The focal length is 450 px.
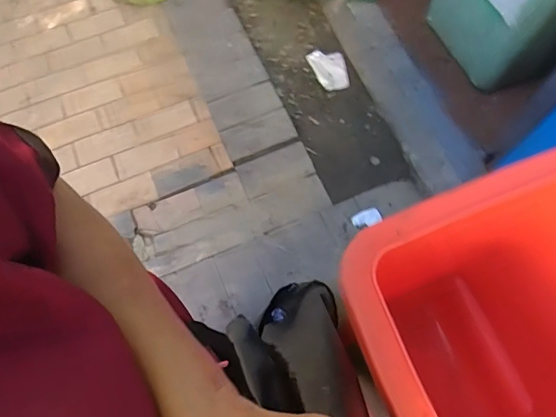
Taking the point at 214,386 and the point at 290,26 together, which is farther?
the point at 290,26

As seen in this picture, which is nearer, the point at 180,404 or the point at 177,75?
the point at 180,404

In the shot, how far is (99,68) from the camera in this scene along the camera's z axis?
1.67 m

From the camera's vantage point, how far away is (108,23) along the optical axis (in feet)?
5.83

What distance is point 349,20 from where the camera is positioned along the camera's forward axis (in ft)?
5.33

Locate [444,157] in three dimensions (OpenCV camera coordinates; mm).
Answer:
(519, -159, 1409)

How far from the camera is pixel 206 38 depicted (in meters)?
1.74

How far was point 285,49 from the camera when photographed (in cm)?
173.7

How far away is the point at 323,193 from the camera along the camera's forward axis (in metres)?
1.48

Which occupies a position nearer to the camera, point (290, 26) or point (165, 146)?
point (165, 146)

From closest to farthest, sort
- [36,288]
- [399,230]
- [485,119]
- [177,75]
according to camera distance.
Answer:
[36,288] < [399,230] < [485,119] < [177,75]

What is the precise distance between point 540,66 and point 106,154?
53.10 inches

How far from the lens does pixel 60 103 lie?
161.6 cm

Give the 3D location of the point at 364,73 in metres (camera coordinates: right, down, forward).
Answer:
(0.310, -0.481, 1.609)

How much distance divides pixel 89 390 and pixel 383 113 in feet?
4.84

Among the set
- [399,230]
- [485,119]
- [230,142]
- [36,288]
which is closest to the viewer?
[36,288]

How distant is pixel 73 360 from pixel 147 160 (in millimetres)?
1388

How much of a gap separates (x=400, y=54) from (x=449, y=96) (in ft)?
0.77

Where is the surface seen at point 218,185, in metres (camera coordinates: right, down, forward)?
(-0.196, -0.075, 1.487)

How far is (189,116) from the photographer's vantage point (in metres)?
1.58

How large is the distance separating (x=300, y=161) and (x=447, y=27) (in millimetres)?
628

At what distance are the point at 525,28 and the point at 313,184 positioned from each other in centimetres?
72.3

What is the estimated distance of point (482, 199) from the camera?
2.000 feet
